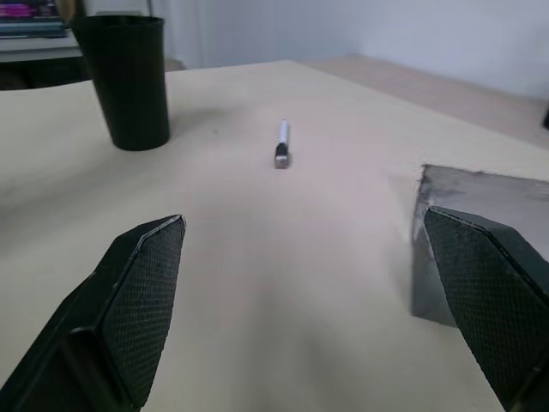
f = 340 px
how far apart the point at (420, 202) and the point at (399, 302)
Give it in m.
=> About 0.084 meters
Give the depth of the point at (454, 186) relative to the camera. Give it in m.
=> About 0.232 meters
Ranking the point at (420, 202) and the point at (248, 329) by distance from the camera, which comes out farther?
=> The point at (420, 202)
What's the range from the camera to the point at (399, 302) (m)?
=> About 0.190 meters
